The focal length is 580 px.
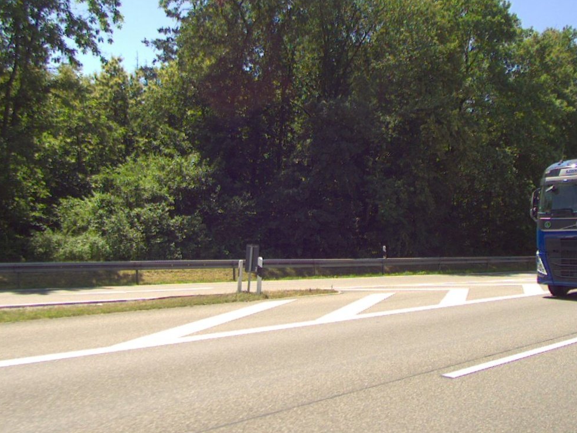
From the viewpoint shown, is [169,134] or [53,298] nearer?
[53,298]

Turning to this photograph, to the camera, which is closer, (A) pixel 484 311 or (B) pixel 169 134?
(A) pixel 484 311

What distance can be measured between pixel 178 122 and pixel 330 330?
41614 millimetres

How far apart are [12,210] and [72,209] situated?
5847mm

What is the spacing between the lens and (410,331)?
30.8 ft

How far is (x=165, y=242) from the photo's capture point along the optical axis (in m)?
29.8

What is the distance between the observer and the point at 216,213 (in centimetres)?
3167

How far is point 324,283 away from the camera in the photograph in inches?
786

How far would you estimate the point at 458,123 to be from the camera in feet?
106

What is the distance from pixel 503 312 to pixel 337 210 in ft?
71.2

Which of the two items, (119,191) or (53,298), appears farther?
(119,191)

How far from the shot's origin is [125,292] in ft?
54.3

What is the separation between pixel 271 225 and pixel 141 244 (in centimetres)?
773

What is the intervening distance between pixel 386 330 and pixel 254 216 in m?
24.3

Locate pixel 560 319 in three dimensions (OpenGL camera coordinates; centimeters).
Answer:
(504, -185, -1102)

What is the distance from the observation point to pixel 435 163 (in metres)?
40.8

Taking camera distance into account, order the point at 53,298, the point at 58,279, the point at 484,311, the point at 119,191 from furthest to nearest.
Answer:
1. the point at 119,191
2. the point at 58,279
3. the point at 53,298
4. the point at 484,311

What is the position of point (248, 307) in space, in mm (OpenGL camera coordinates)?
(-863, -1889, -12391)

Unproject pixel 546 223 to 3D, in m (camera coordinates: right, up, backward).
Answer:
(7.02, -0.19, -16.26)

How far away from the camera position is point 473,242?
42.0 m

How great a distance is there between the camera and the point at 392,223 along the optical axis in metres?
35.9

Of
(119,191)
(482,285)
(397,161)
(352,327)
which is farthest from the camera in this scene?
(397,161)

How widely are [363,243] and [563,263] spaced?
808 inches
